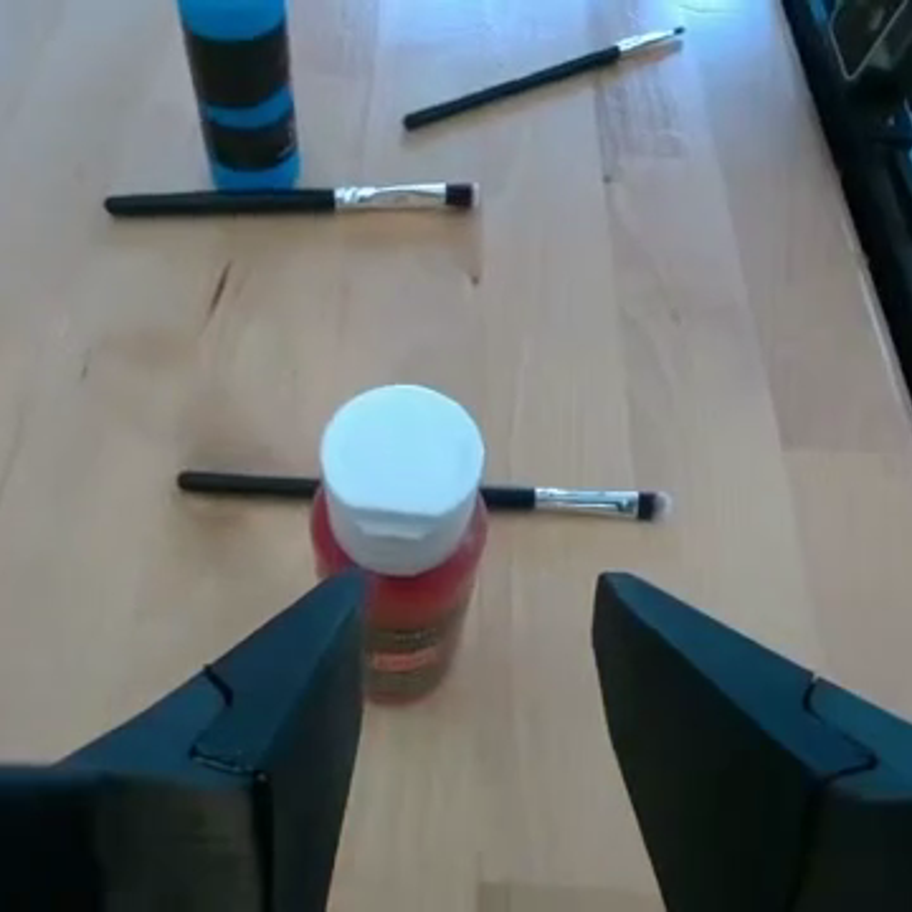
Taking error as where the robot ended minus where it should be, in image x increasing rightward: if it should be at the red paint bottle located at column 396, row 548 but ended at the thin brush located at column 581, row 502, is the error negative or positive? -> positive
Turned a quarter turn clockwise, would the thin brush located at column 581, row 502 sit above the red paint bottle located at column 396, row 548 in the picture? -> no
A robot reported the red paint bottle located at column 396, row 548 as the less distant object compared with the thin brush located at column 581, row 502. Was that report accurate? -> yes
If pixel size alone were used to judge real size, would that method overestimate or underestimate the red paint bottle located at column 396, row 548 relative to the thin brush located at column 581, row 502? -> overestimate
